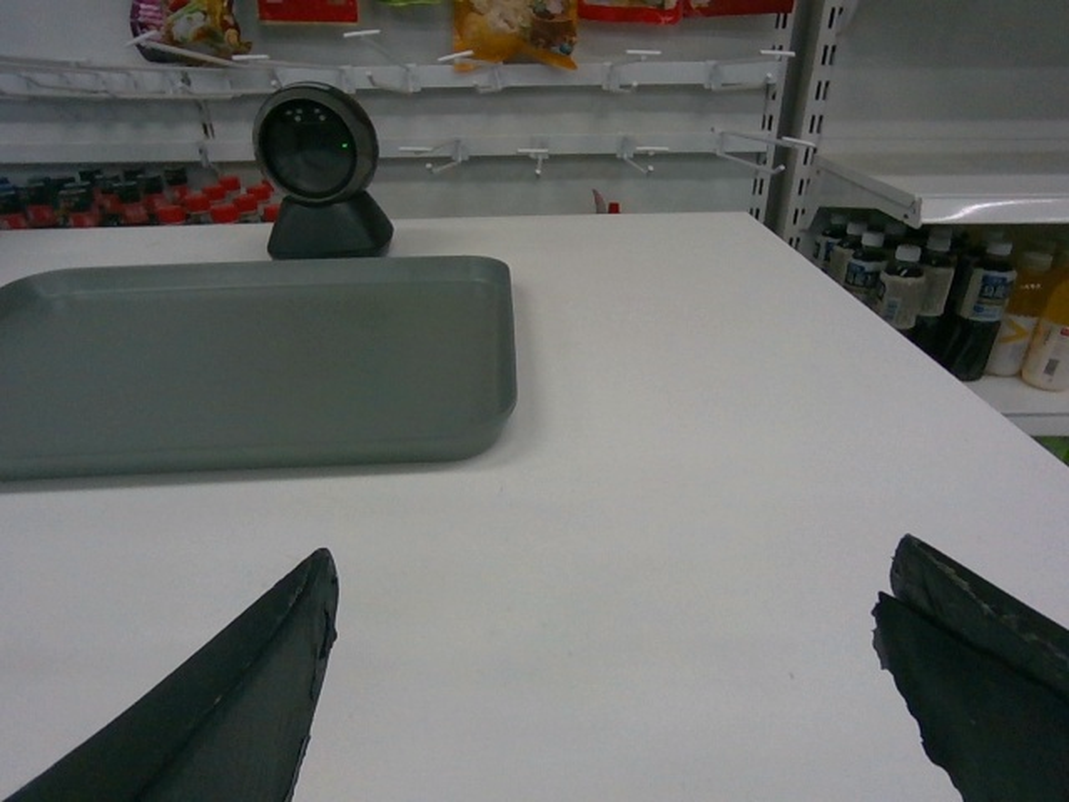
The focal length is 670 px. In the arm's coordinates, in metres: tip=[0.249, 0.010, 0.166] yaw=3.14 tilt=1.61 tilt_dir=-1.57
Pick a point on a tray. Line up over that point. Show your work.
Tray: at (410, 341)
Spot straight below the gripper: below the picture
Offset right in the picture ≈ -0.102 m
Offset up in the picture ≈ 0.319 m
Picture right, in the arm's axes = (cos(yaw), sin(yaw)) = (cos(3.14), sin(3.14)) = (-1.000, 0.002)
Picture up, in the arm's axes = (-sin(yaw), cos(yaw)) = (-0.002, -1.000)
Move = offset right × picture right + offset up × picture up = -0.102 × (-1.000, 0.002) + 0.319 × (-0.002, -1.000) = (0.101, -0.319) m
Goal = tip + move = (0.249, 0.010) + (0.101, -0.319) = (0.350, -0.309) m
Length of the move = √(0.101² + (-0.319)²) = 0.335 m
Lined up already (within 0.02 m)? 0.335 ≥ 0.02, so no
